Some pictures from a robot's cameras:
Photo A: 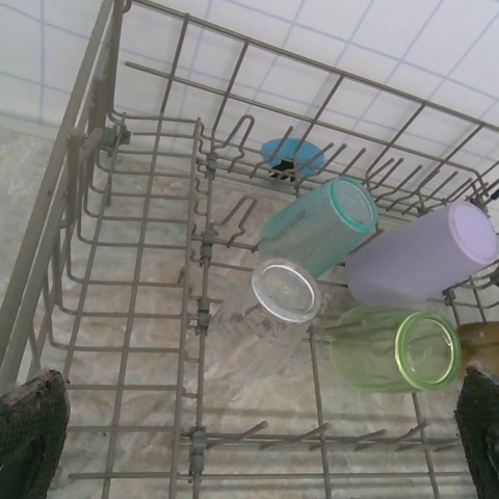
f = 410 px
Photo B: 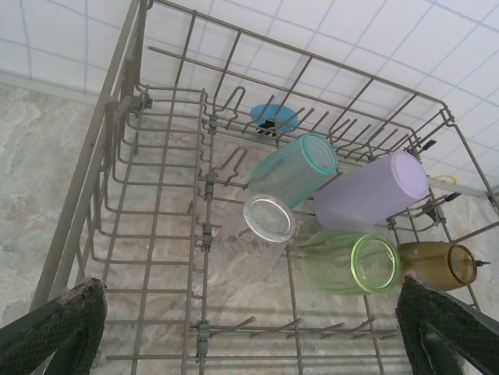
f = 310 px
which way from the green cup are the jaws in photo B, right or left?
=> left
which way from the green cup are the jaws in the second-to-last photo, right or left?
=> left
